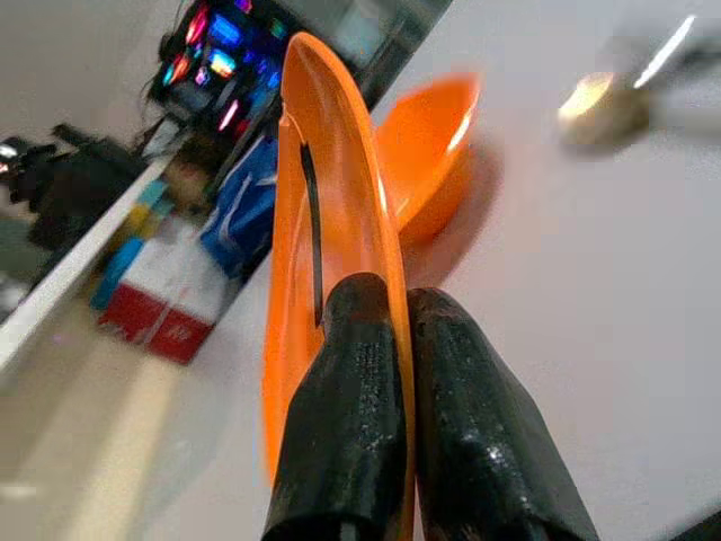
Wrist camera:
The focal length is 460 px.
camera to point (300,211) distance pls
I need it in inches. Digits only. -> 8.1
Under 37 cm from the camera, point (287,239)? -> yes
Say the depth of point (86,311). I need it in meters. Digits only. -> 0.951
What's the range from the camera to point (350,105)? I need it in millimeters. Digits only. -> 102
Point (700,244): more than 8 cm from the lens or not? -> yes
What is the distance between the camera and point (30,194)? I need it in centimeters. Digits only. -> 103.8
